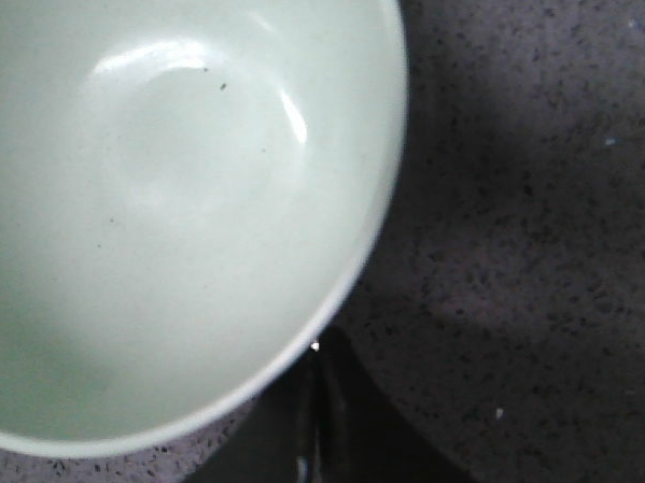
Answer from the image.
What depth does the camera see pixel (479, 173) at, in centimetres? 14.3 cm.
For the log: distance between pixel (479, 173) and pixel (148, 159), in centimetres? 9.2 cm.
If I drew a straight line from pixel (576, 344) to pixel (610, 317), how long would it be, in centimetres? 1.0 cm.
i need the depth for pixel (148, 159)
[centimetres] 14.9 cm.
